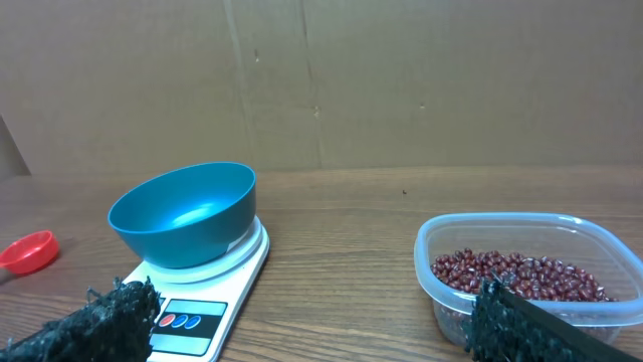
With pixel x increasing to the right, is the scoop @ [27, 255]'s x-coordinate minus the image centre's x negative or positive?
Negative

If the camera had to dodge the scoop @ [27, 255], which way should it dodge, right or left?
Right

